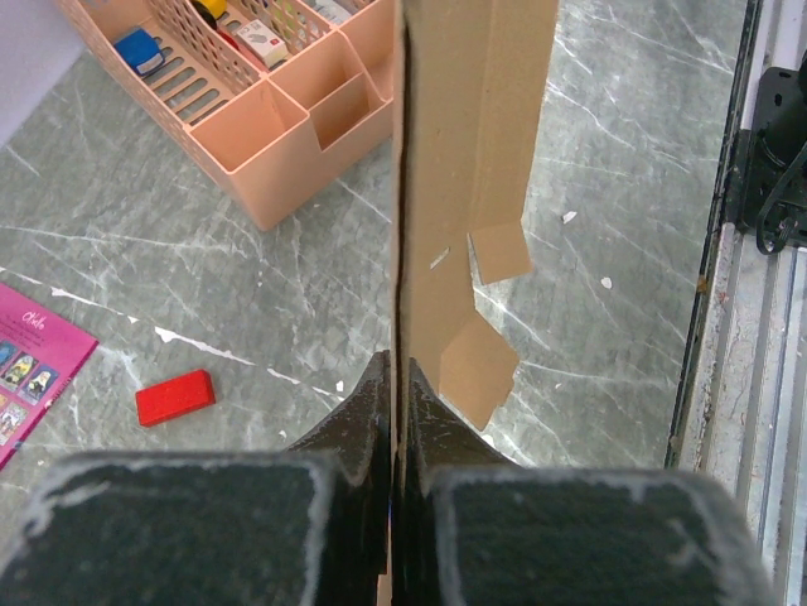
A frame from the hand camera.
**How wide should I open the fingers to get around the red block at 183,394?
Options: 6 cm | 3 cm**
3 cm

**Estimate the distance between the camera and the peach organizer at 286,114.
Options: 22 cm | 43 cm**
43 cm

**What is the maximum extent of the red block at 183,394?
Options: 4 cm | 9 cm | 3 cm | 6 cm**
6 cm

